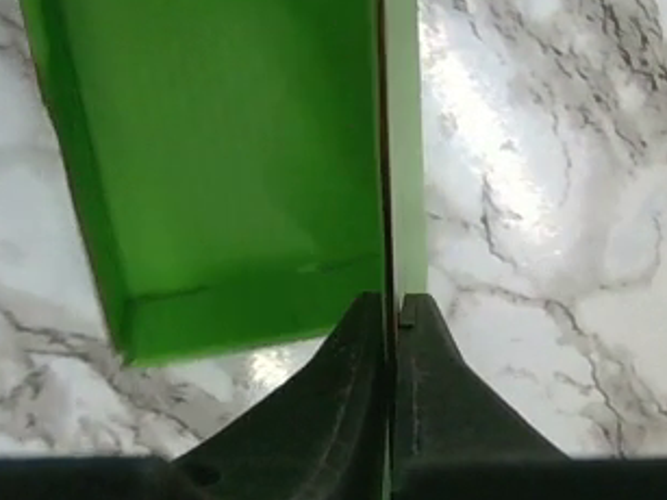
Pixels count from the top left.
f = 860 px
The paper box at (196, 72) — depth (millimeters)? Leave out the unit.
209

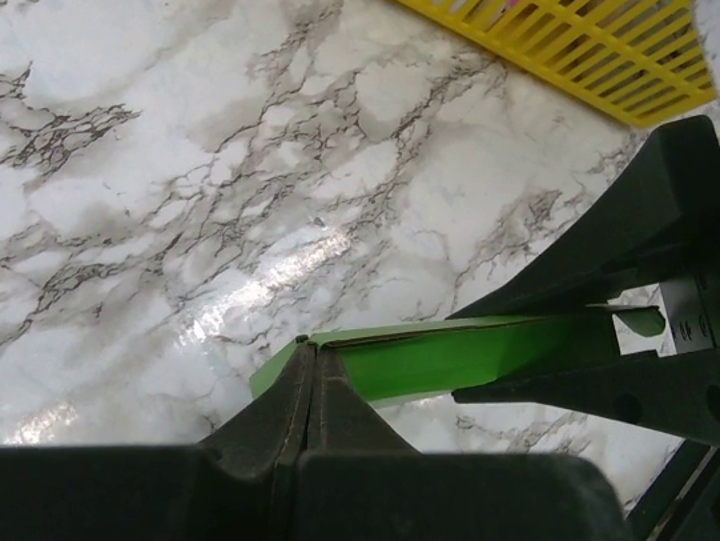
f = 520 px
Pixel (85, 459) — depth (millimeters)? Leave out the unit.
32

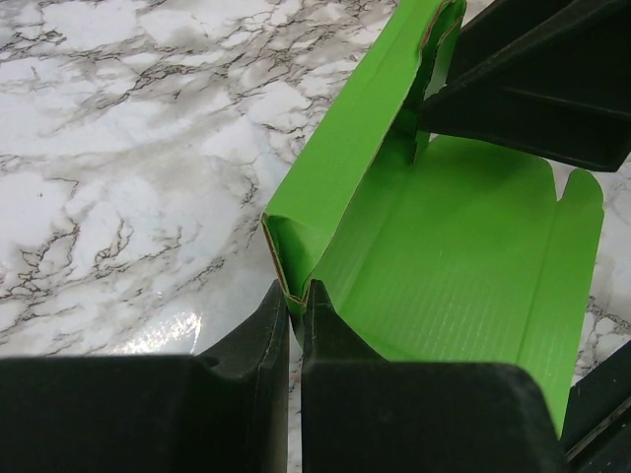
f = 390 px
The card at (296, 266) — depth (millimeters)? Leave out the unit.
112

